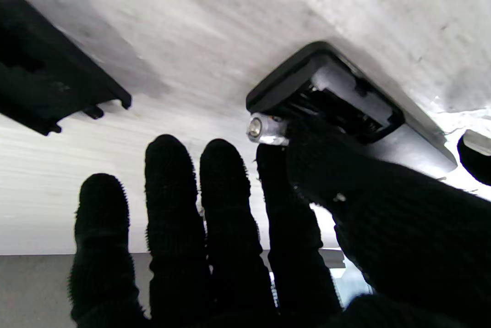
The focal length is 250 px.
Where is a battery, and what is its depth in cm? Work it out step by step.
Location: (264, 130)
Edges: (248, 126), (285, 133)
Apparent span = √((285 − 248)² + (133 − 126)²) = 38 px
Actual span ≈ 1.4 cm
Distance from the camera = focal length × actual span / apparent span = 250 × 1.4 / 38 = 9.2 cm
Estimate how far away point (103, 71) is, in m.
0.074
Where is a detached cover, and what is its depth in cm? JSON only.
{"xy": [38, 87], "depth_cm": 7.6}
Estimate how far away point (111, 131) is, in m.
0.106
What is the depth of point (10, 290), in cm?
32.2
